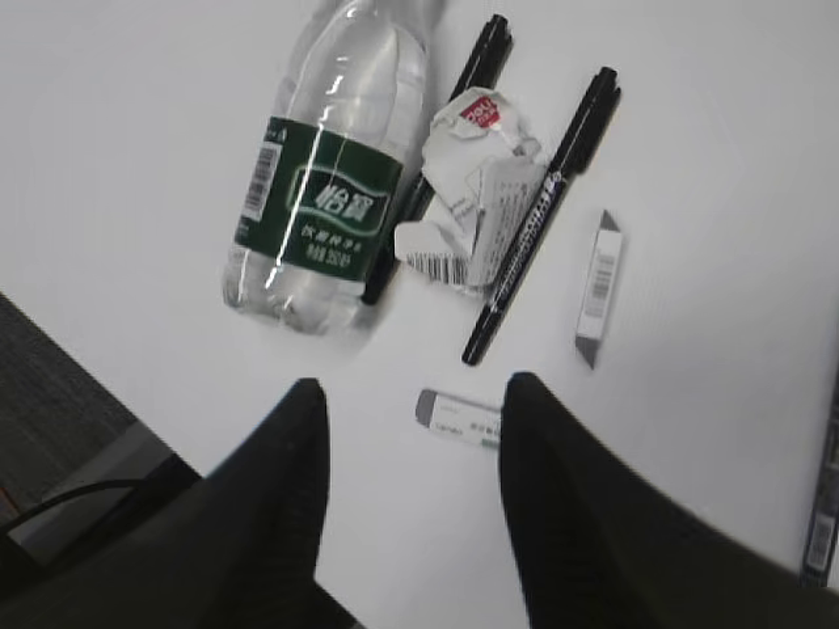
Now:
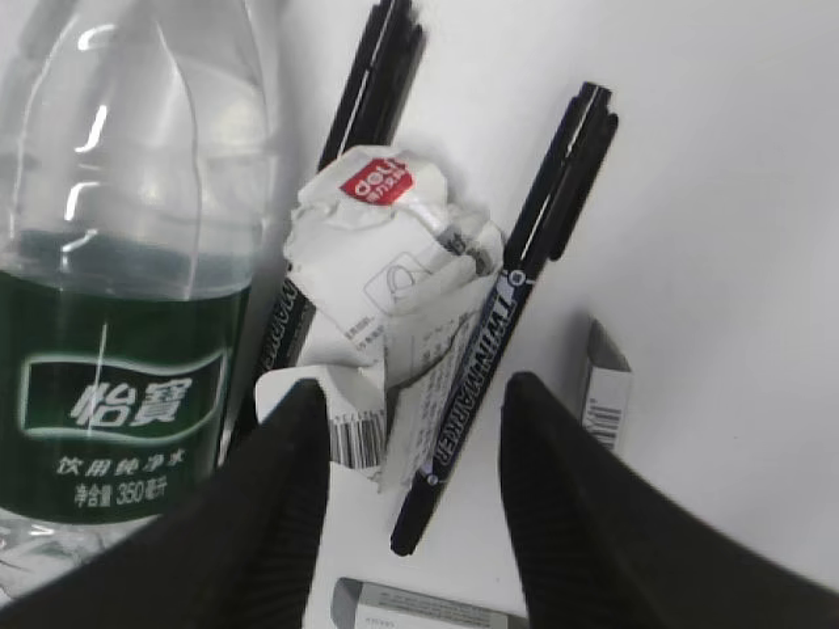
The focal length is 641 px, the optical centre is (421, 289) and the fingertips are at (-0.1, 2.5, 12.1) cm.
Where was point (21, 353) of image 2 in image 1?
[295, 164]
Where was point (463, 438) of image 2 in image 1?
[516, 282]
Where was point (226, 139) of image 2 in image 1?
[409, 69]
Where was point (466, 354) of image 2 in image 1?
[522, 226]
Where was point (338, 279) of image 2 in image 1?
[451, 170]
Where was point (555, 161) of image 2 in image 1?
[584, 108]
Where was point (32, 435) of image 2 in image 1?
[292, 210]
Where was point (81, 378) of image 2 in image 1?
[323, 180]
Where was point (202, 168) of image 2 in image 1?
[397, 78]
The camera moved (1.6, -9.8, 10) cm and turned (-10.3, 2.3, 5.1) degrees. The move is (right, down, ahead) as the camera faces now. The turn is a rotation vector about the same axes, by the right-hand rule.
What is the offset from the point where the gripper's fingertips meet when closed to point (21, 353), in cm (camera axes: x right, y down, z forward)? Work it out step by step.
Same point in image 1: (295, 164)
Lens distortion: small
Without the rotation = (295, 164) rotated by (10.3, -2.3, -5.1) degrees = (244, 51)
Parallax in y = 51 − 353 = -302 px
Pixels from centre = 51 − 289 = -238 px
Depth = (focal length × move down − pixels from centre × move ahead) / parallax = (641 × (-9.8) − (-238) × 10) / (-302) = (-6281.8 − (-2380)) / (-302) = -3901.8 / (-302) = 12.9 cm
Right of the camera ≈ -7.9 cm
Down from the camera ≈ 1.3 cm
Offset = (right, down, depth) − fingertips = (-7.9, 1.3, 12.9) − (-0.1, 2.5, 12.1) = (-7.8, -1.2, 0.8) cm
Between the fingers? no
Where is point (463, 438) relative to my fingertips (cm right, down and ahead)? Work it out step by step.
Same point in image 1: (516, 282)
Lens distortion: small
Without the rotation = (516, 282) rotated by (10.3, -2.3, -5.1) degrees = (485, 158)
Parallax in y = 158 − 438 = -280 px
Pixels from centre = 158 − 289 = -131 px
Depth = (focal length × move down − pixels from centre × move ahead) / parallax = (641 × (-9.8) − (-131) × 10) / (-280) = (-6281.8 − (-1310)) / (-280) = -4971.8 / (-280) = 17.8 cm
Right of the camera = (x − centre x) × depth / focal length = (463 − 421) × 17.8 / 641 = 1.2 cm
Down from the camera = (y − centre y) × depth / focal length = (438 − 289) × 17.8 / 641 = 4.1 cm
Offset = (right, down, depth) − fingertips = (1.2, 4.1, 17.8) − (-0.1, 2.5, 12.1) = (1.3, 1.6, 5.7) cm
Between the fingers? no
